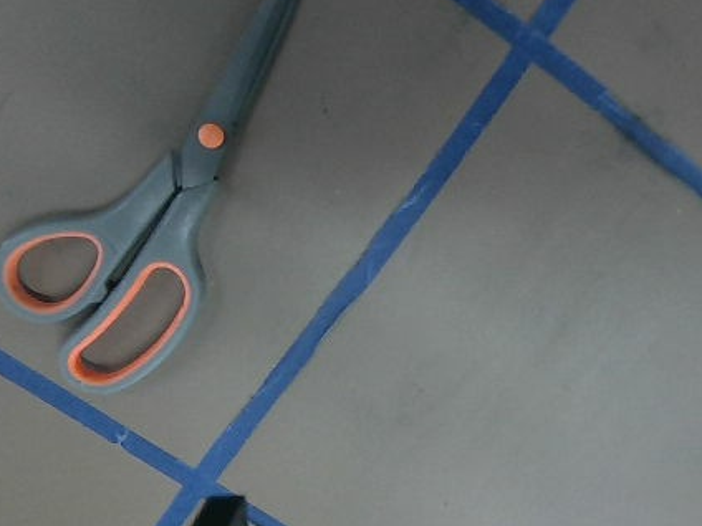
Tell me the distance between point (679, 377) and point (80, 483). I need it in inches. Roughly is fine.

Just about 11 inches.

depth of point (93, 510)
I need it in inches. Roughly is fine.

14 inches or so.

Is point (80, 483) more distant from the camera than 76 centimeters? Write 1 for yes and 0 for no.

0

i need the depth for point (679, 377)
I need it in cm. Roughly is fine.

It's about 33 centimeters away.

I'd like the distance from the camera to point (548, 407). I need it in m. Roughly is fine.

Approximately 0.34 meters.

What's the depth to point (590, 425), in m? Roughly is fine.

Somewhere near 0.34 meters.

